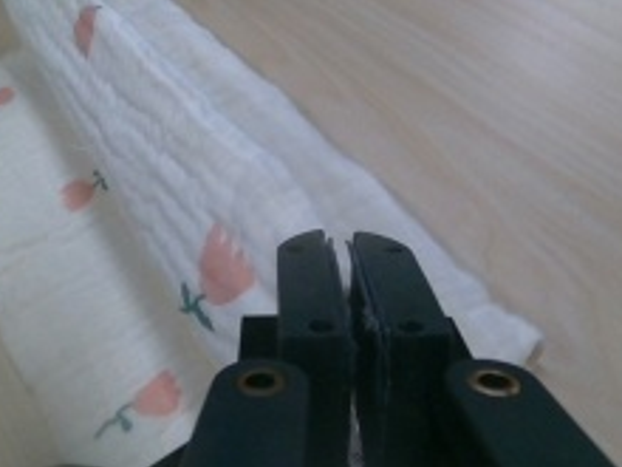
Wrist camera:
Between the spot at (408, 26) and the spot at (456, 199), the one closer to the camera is the spot at (456, 199).
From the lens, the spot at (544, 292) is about 193 millimetres away.
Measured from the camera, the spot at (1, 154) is 272 millimetres away.
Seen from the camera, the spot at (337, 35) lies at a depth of 295 millimetres.
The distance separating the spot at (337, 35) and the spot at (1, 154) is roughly 165 millimetres.
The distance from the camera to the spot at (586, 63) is 260 millimetres.
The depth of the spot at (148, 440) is 177 millimetres.
